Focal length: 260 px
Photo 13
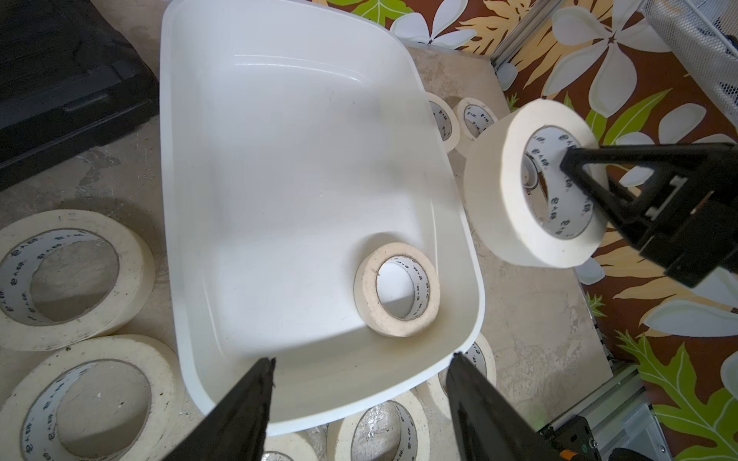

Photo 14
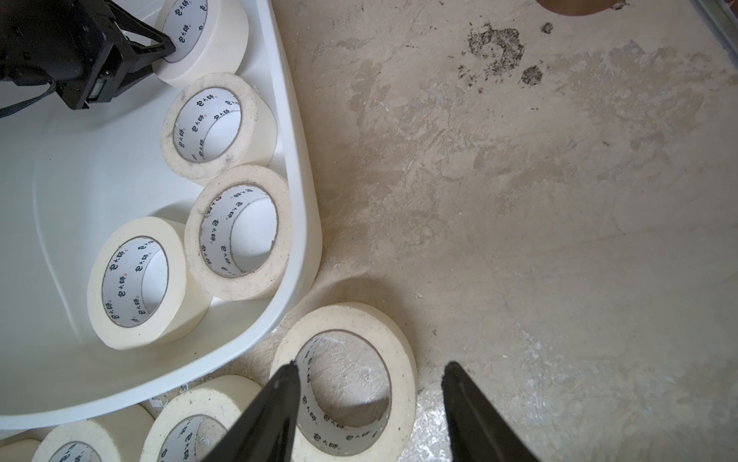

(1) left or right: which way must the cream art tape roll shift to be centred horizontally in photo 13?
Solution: left
